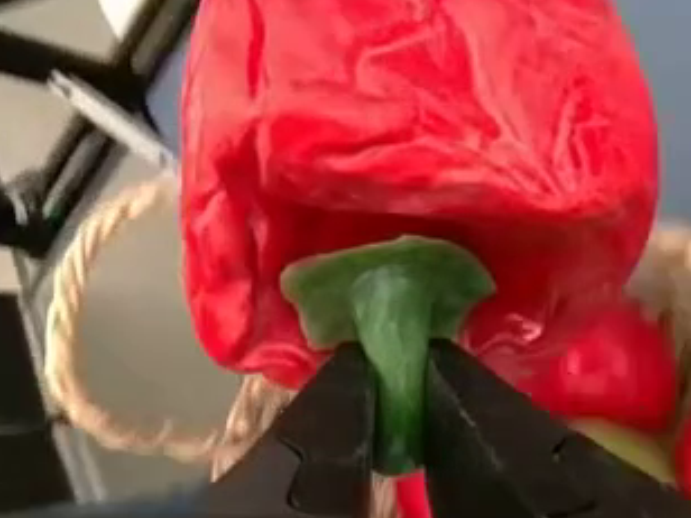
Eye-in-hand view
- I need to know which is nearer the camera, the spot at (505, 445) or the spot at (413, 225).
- The spot at (505, 445).
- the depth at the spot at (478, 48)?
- Around 10 centimeters.
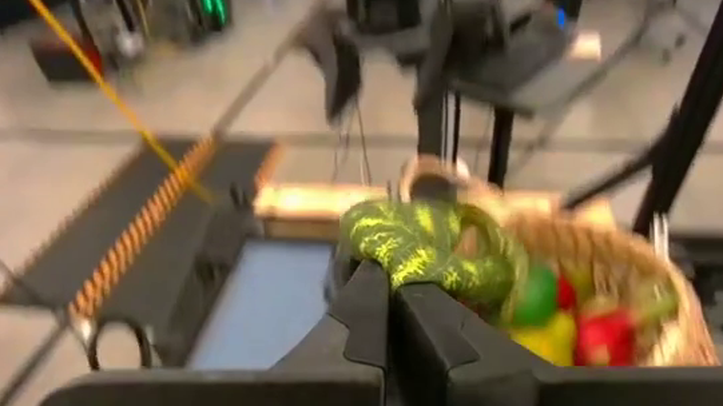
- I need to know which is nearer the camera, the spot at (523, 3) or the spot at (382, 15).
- The spot at (382, 15).
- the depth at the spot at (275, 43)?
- Around 428 centimeters.
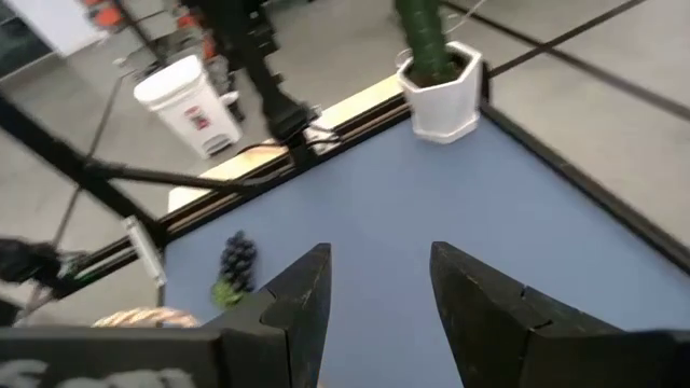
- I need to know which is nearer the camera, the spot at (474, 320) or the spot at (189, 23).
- The spot at (474, 320).
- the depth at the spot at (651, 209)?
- Around 131 centimeters.
